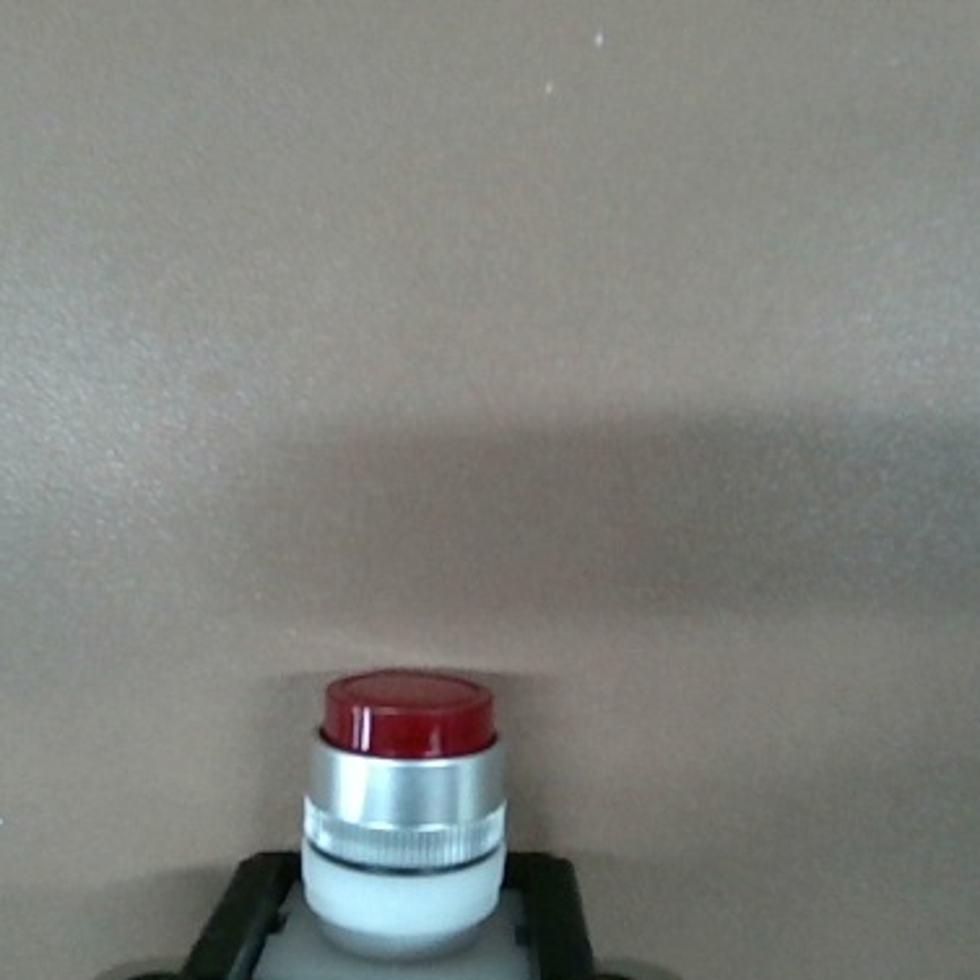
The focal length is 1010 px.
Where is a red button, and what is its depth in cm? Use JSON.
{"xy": [409, 716], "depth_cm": 13.1}
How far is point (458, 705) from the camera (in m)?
0.136
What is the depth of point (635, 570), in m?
0.152
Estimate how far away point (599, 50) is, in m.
0.143
